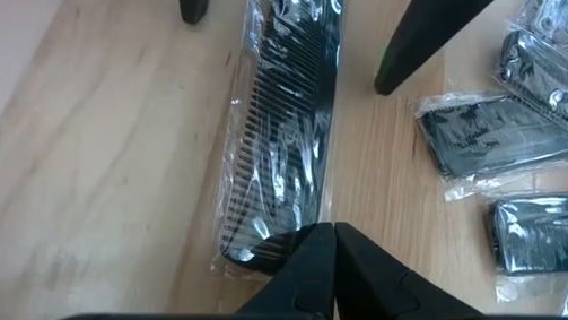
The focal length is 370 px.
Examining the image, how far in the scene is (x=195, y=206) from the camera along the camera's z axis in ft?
0.348

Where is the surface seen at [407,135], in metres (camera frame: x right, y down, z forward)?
(0.041, -0.008, 0.120)

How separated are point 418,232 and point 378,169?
2.4 cm

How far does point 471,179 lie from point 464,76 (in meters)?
0.038

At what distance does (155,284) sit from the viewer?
0.099 m

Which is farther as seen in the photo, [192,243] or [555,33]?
[555,33]

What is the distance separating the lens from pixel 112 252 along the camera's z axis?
0.099 meters

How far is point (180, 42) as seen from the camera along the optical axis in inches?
4.67

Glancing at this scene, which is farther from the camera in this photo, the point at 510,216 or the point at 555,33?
the point at 555,33

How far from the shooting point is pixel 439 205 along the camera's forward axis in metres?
0.117

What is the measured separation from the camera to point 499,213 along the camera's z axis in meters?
0.116

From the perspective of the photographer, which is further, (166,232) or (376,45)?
(376,45)

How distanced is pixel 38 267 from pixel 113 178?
0.094 feet

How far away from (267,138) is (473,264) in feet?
0.254

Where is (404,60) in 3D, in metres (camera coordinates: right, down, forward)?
(0.034, -0.028, 0.102)

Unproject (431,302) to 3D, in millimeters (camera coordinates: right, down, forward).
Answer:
(25, 24, 59)

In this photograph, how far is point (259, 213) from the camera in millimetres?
97

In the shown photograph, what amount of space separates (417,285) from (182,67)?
9.2cm

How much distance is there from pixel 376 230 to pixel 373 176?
0.66 inches

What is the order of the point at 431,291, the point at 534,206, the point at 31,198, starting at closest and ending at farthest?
the point at 431,291
the point at 31,198
the point at 534,206

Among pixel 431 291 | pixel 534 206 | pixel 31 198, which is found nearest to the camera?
pixel 431 291

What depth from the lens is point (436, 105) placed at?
0.124 metres

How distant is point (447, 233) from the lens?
11.5 centimetres
